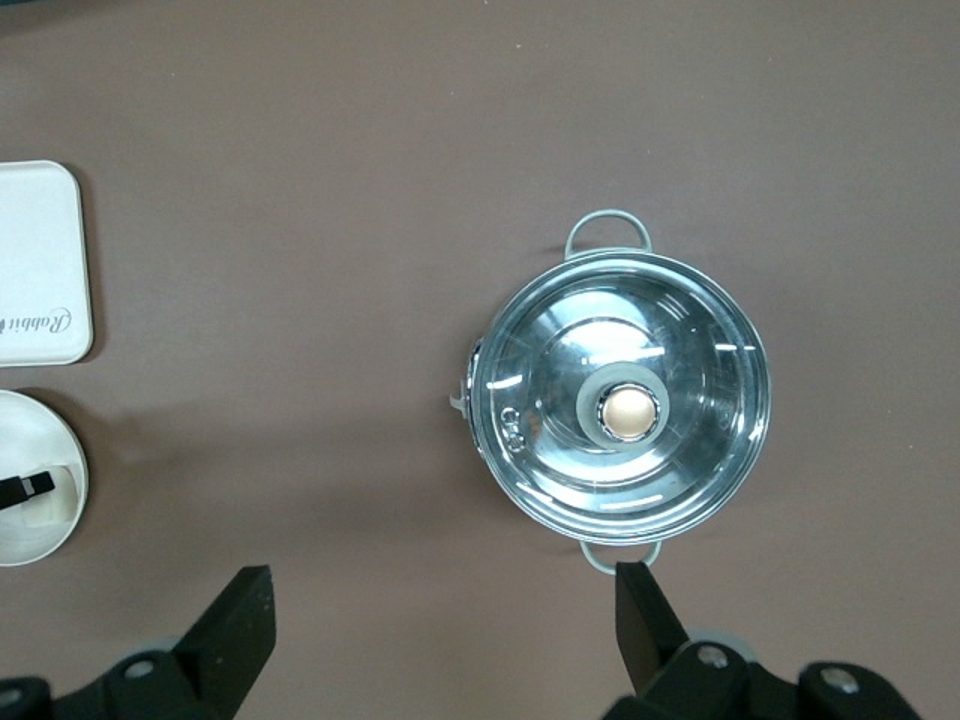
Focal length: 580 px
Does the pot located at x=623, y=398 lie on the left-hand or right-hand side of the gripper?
Right.

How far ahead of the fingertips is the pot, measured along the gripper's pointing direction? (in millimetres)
254 millimetres.

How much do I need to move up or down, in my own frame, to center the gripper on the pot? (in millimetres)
Up 4 millimetres.

